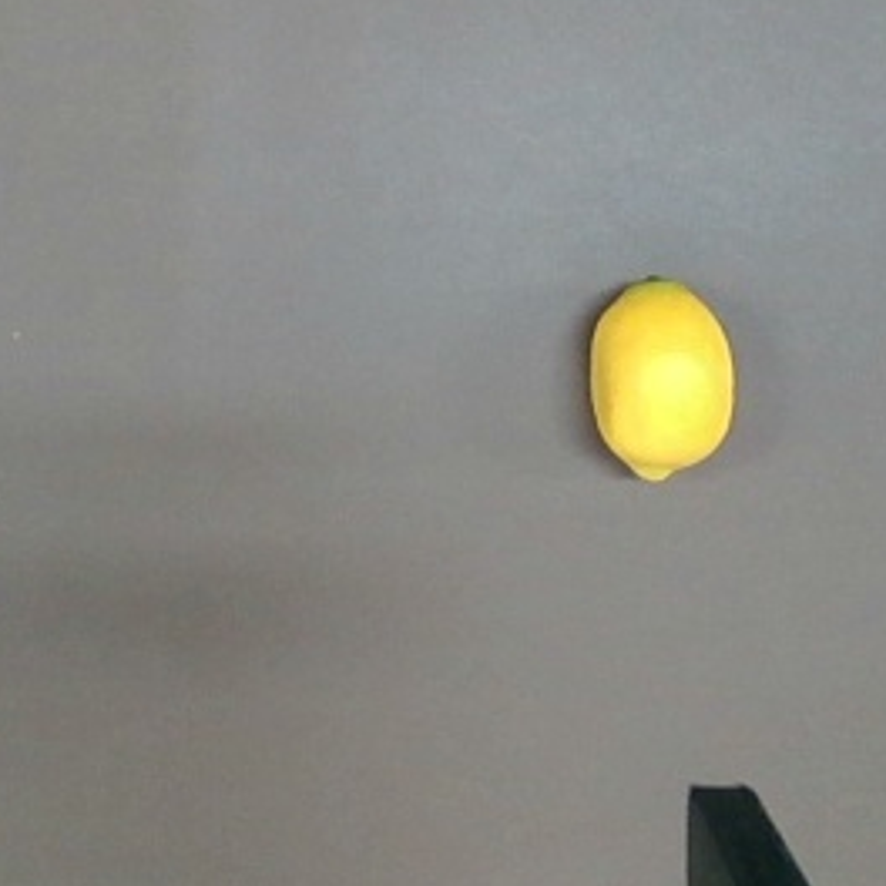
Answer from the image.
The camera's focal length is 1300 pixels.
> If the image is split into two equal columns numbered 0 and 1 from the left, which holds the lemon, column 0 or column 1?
column 1
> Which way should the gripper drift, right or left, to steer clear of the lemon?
left
